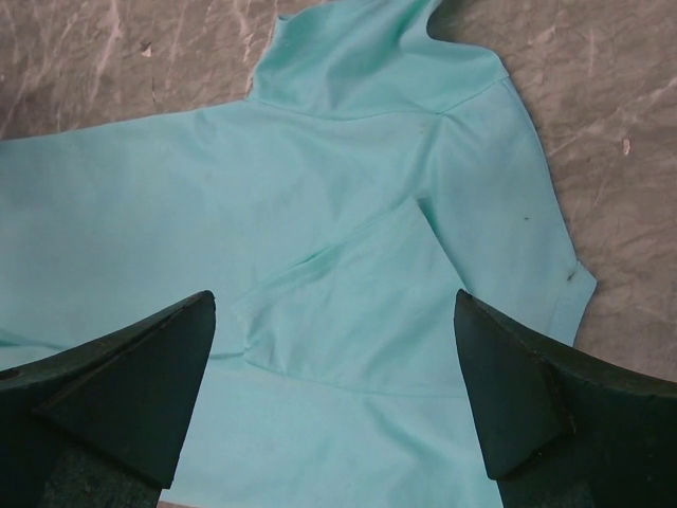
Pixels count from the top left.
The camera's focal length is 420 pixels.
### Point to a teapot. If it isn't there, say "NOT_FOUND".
NOT_FOUND

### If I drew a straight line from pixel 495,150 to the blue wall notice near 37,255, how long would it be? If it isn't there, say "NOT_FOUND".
NOT_FOUND

### Does the photo show a folded-in sleeve? Return a boolean.
true

### Give the pixel coordinates of the collar. If it isn't there, say "NOT_FOUND".
349,53

